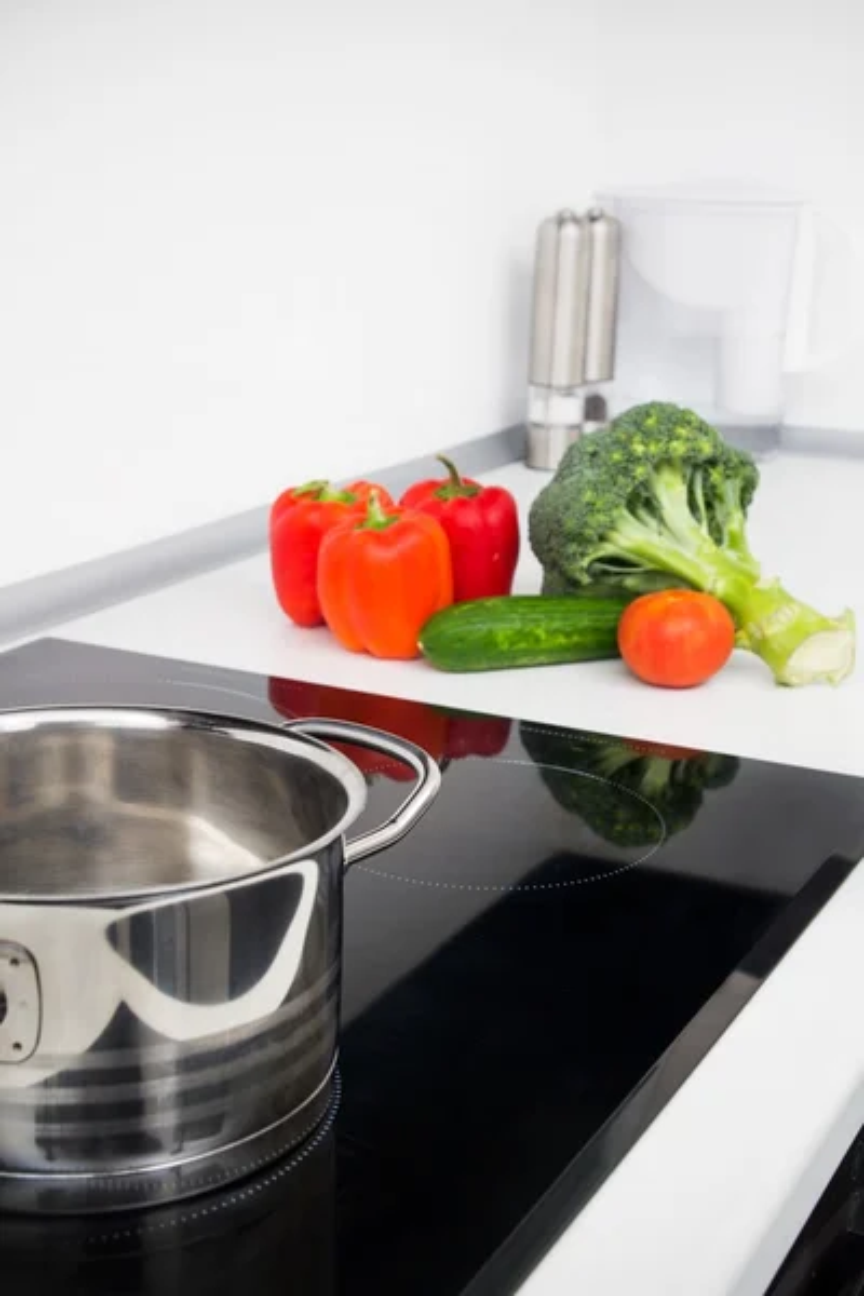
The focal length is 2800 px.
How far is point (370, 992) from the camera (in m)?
1.23
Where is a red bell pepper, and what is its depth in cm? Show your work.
Location: (383, 579)
Endpoints: (366, 651), (400, 510)
Size in pixels = sqrt((400 - 366)^2 + (651 - 510)^2) = 145 px
True size ≈ 8.6 cm
Depth = focal length * true size / size in pixels = 2800 * 8.6 / 145 = 166.1 cm
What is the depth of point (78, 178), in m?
1.69
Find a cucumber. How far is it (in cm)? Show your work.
Location: (523, 631)
Endpoints: (420, 640), (618, 621)
Size in pixels = sqrt((618 - 420)^2 + (640 - 621)^2) = 199 px
True size ≈ 11.8 cm
Depth = focal length * true size / size in pixels = 2800 * 11.8 / 199 = 166.0 cm
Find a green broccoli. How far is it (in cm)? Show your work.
Location: (677, 536)
Endpoints: (564, 454), (854, 662)
Size in pixels = sqrt((854 - 564)^2 + (662 - 454)^2) = 357 px
True size ≈ 21.6 cm
Depth = focal length * true size / size in pixels = 2800 * 21.6 / 357 = 169.4 cm
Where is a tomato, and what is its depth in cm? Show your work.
Location: (677, 638)
Endpoints: (618, 640), (733, 636)
Size in pixels = sqrt((733 - 618)^2 + (640 - 636)^2) = 115 px
True size ≈ 6.6 cm
Depth = focal length * true size / size in pixels = 2800 * 6.6 / 115 = 160.7 cm
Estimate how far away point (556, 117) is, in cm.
237.1
